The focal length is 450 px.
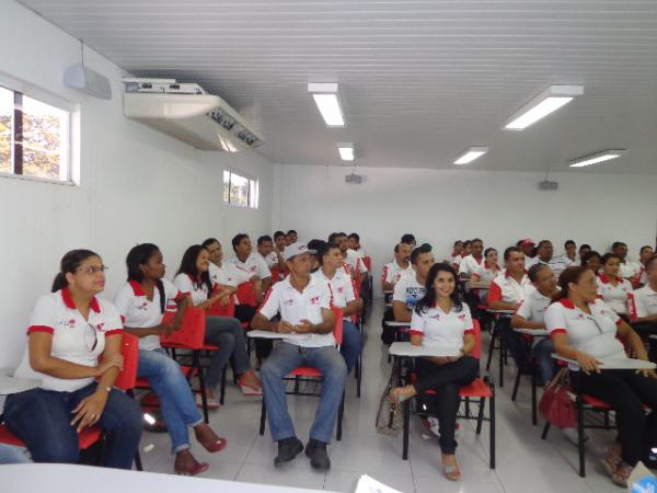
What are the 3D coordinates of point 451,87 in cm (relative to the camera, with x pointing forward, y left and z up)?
(399, -110, 142)

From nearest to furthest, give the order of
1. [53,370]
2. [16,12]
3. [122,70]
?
[53,370]
[16,12]
[122,70]

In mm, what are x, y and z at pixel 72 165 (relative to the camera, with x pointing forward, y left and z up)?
(3115, 1782, 561)

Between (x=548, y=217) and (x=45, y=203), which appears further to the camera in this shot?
(x=548, y=217)

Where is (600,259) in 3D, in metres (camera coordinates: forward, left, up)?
(5.38, -3.28, -0.15)

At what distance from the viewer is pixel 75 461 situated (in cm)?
197

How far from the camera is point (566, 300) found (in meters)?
3.12

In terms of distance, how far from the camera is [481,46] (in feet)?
10.00

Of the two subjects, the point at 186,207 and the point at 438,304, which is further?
the point at 186,207

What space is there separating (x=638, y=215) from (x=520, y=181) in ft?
8.36

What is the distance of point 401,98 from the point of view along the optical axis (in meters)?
4.37

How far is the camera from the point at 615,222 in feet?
30.8

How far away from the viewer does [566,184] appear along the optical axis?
9445 mm

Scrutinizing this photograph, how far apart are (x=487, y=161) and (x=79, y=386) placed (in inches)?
302

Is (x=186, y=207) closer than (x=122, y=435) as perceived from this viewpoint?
No

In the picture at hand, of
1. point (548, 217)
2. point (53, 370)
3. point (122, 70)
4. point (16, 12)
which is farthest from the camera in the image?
point (548, 217)

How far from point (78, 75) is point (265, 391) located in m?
2.37

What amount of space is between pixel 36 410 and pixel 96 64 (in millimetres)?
2483

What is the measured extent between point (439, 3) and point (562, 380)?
8.14 feet

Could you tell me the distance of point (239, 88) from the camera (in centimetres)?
423

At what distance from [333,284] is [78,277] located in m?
2.23

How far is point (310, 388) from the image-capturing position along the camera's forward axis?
3973 millimetres

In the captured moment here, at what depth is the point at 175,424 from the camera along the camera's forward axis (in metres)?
2.61
